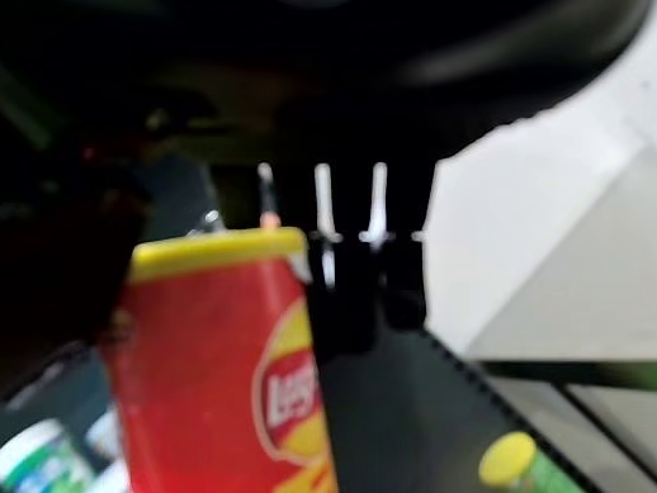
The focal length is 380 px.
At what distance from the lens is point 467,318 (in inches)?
23.86

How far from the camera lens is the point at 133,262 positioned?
0.237ft

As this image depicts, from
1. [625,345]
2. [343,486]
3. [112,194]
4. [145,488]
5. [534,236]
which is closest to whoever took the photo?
[112,194]

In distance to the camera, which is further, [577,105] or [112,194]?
[577,105]

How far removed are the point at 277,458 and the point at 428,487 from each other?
19.48 inches

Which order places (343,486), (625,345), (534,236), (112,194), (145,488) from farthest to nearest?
(534,236), (343,486), (625,345), (145,488), (112,194)

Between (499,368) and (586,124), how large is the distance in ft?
1.551

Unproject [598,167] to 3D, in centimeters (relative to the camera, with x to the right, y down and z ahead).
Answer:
(46.7, -13.6, 65.0)

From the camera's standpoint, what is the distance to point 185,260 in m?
0.074

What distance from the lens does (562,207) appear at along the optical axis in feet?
2.091

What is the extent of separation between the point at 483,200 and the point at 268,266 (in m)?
0.643

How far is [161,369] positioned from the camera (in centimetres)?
7.6

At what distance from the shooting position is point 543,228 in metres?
0.631

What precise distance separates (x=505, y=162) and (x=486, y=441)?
1.495ft

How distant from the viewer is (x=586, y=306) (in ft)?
1.368

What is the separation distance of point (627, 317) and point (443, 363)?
0.233m

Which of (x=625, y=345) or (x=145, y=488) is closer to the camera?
(x=145, y=488)

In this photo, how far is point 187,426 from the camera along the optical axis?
0.260 feet

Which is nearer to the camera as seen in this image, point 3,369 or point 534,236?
point 3,369

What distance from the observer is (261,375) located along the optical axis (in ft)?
0.263

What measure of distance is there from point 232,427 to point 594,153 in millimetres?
780

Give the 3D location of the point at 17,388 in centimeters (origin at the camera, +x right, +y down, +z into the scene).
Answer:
(-6.0, 2.8, 7.5)

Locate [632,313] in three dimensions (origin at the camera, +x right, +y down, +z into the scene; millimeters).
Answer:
(279, 62, 337)
